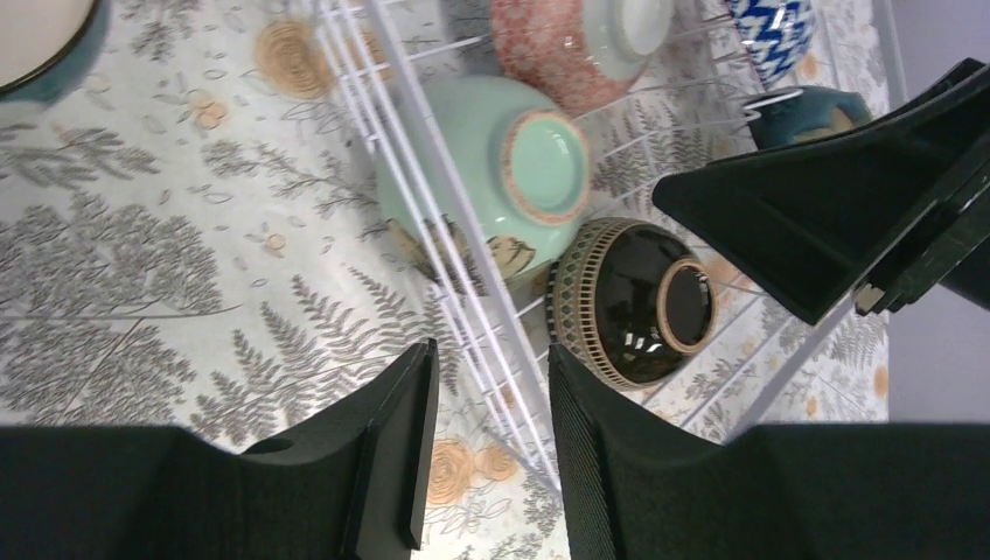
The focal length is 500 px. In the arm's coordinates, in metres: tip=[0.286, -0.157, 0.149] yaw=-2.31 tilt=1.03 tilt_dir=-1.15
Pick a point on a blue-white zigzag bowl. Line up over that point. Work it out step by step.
Blue-white zigzag bowl: pixel (771, 29)
Spot straight below the gripper: (347, 328)
Error right in the image ≈ 0.234 m
Error up in the image ≈ 0.186 m
Image right, in the arm's axes = (cos(yaw), sin(yaw)) = (cos(-2.31), sin(-2.31)) = (-0.674, -0.739)
Image up, in the arm's axes = (-sin(yaw), cos(yaw)) = (0.739, -0.674)
Move = error right * image right + error up * image up = 0.234 * (-0.674, -0.739) + 0.186 * (0.739, -0.674) = (-0.020, -0.298) m
Target = tip + move = (0.286, -0.157) + (-0.020, -0.298) = (0.266, -0.455) m
Distance to move = sqrt((-0.020)^2 + (-0.298)^2) = 0.299 m
Already lined up (within 0.02 m)? 0.299 >= 0.02, so no
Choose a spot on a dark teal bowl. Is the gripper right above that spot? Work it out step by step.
Dark teal bowl: pixel (817, 111)
Spot straight below the gripper: (347, 328)
Error right in the image ≈ 0.295 m
Error up in the image ≈ 0.147 m
Image right, in the arm's axes = (cos(yaw), sin(yaw)) = (cos(-2.31), sin(-2.31)) = (-0.674, -0.739)
Image up, in the arm's axes = (-sin(yaw), cos(yaw)) = (0.739, -0.674)
Move = error right * image right + error up * image up = 0.295 * (-0.674, -0.739) + 0.147 * (0.739, -0.674) = (-0.090, -0.317) m
Target = tip + move = (0.286, -0.157) + (-0.090, -0.317) = (0.196, -0.474) m
Distance to move = sqrt((-0.090)^2 + (-0.317)^2) = 0.330 m
Lined up (within 0.02 m)? 0.330 >= 0.02, so no
